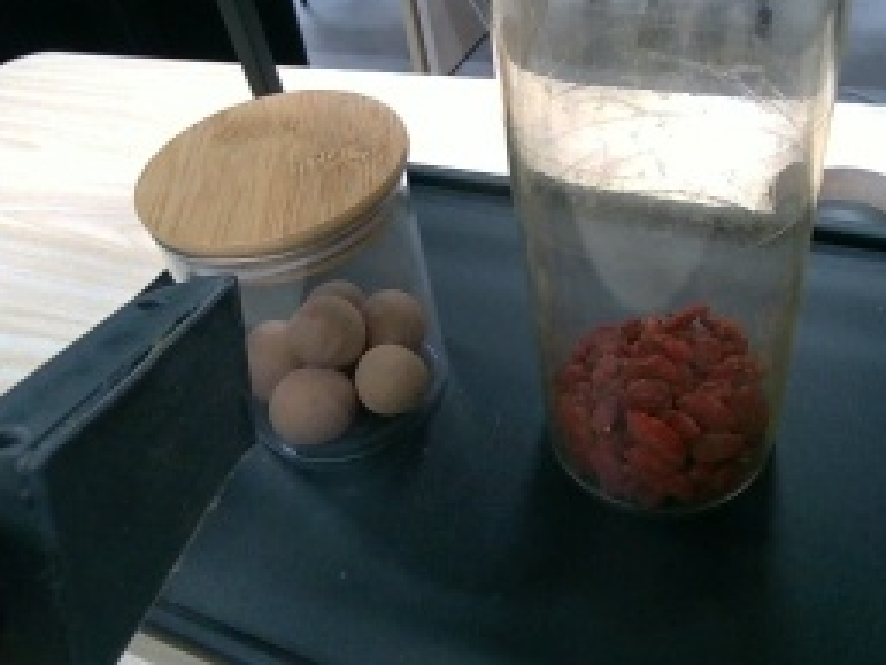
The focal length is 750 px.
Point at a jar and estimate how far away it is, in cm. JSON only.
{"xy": [274, 205], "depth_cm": 17.2}
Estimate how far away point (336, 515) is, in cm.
20.7
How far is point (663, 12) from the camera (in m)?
0.112
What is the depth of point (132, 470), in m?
0.069
